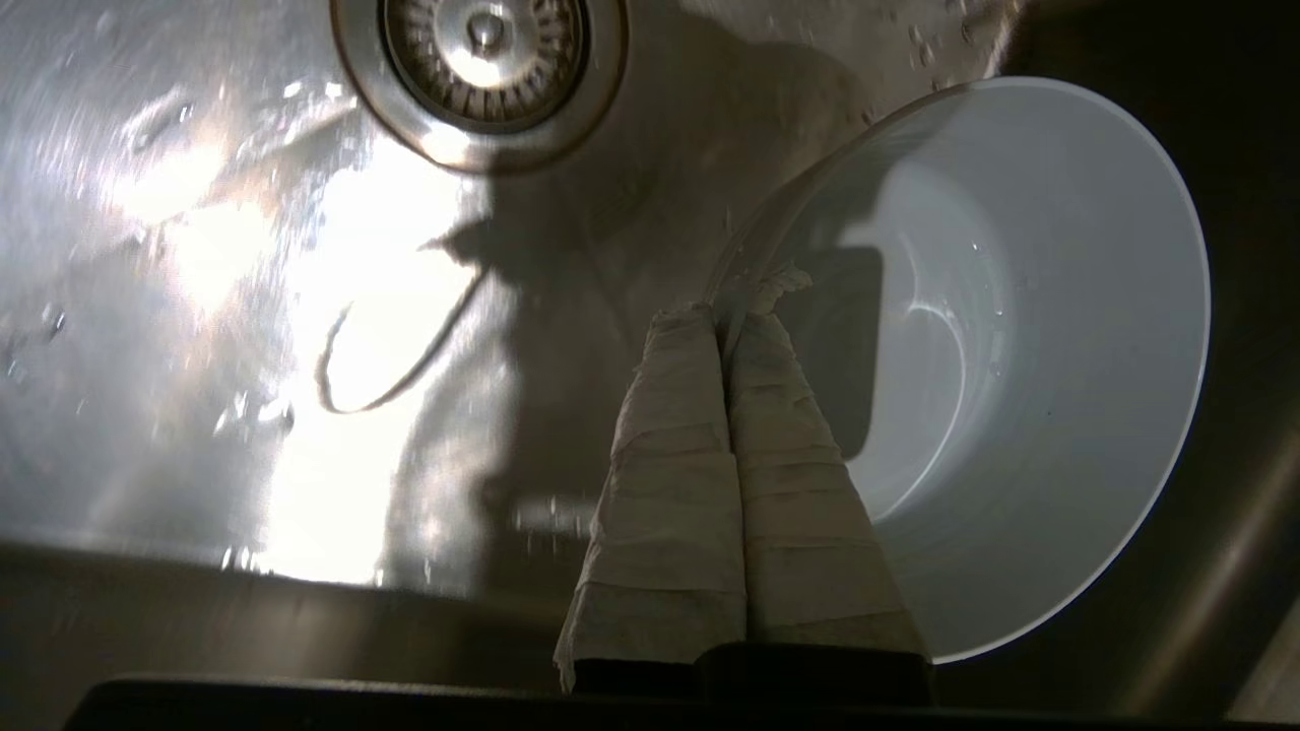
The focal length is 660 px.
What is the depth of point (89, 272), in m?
0.267
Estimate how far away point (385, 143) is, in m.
0.279
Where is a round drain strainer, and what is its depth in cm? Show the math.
Position in the image: (484, 54)
Opposite edges: (397, 66), (580, 66)
Apparent span = 580 - 397 = 183 px
Actual span ≈ 7.7 cm
Depth = focal length · actual span / apparent span = 660 · 7.7 / 183 = 27.8 cm
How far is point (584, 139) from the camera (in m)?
0.296
